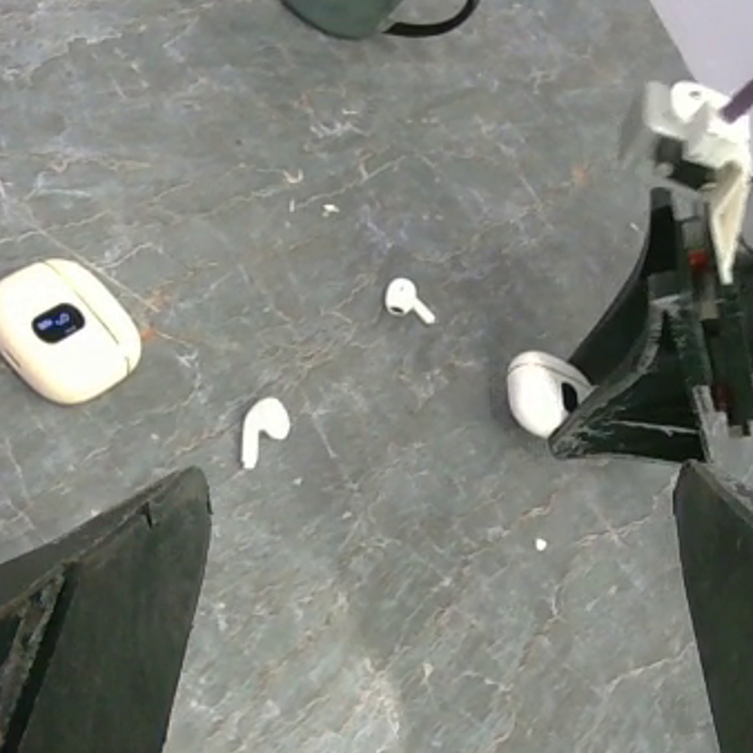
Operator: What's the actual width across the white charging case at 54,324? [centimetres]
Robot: The true width of the white charging case at 54,324 is 5 centimetres.
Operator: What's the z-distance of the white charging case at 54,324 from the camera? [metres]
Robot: The white charging case at 54,324 lies at roughly 0.31 metres from the camera.
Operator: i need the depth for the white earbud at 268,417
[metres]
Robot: The distance from the camera to the white earbud at 268,417 is 0.36 metres.
